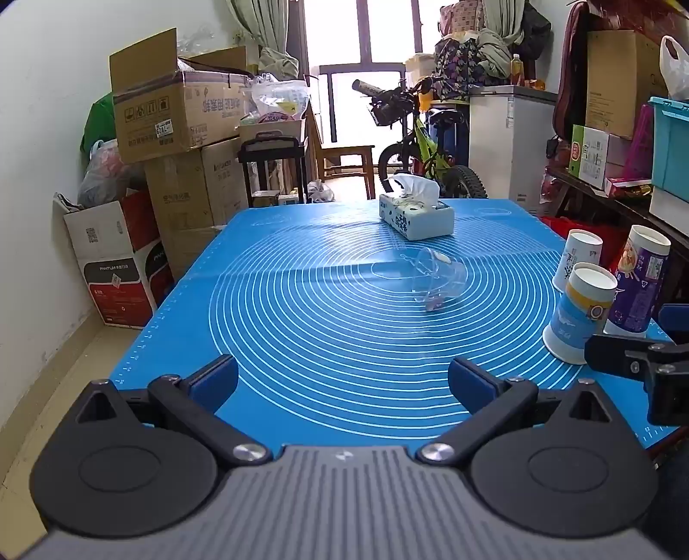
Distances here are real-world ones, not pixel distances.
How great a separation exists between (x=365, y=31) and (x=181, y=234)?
2.798 metres

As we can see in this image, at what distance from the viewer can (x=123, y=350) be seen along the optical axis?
3.255ft

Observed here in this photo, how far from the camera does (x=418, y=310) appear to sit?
1.189ft

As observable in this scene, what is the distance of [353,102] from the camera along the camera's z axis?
280.1cm

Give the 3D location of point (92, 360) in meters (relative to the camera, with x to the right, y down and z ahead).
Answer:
(-0.980, 0.307, 0.941)

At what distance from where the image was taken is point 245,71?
1.000m

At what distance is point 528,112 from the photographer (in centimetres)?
118.5

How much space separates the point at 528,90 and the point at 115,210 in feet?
5.794

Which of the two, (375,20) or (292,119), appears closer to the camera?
(292,119)

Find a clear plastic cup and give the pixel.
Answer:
(437, 280)

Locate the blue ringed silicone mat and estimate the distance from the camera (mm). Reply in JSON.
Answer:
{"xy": [301, 328], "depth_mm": 349}

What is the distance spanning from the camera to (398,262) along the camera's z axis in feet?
1.535

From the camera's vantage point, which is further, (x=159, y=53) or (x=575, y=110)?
(x=575, y=110)

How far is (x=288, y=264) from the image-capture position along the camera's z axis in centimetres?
48.2

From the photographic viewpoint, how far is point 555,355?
0.885 ft

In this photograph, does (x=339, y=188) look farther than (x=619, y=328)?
Yes

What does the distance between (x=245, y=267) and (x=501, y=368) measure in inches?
15.06

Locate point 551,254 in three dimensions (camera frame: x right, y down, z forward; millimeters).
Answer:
(350, -47, 464)

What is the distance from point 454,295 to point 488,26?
207.8 cm
